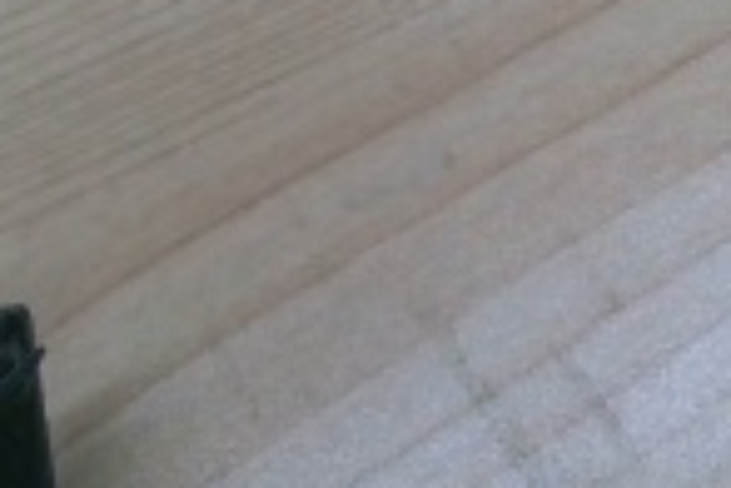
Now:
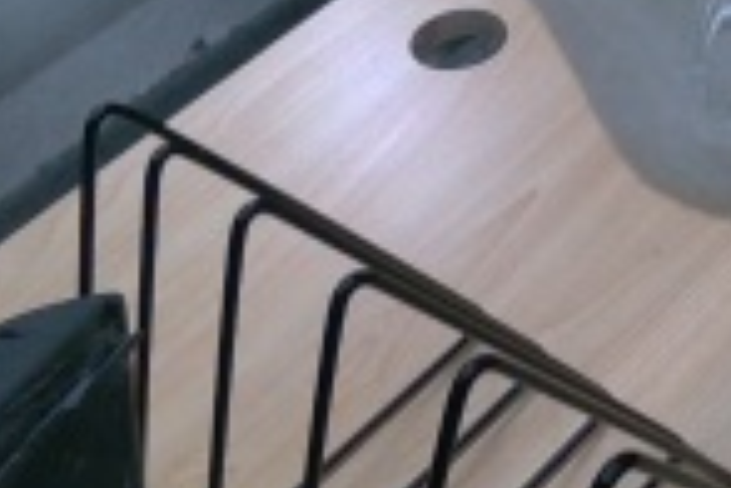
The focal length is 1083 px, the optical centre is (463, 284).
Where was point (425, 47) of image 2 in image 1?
out of view
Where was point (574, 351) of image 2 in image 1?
out of view
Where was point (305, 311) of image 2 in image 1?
out of view
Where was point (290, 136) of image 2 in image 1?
out of view
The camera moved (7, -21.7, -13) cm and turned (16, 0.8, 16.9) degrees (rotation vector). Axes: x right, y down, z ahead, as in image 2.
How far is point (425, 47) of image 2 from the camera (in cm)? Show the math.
Same point in image 1: out of view, so can't triangulate
Estimated depth ≈ 54.2 cm
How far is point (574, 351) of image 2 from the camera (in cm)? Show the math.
Same point in image 1: out of view, so can't triangulate
Estimated depth ≈ 40.3 cm
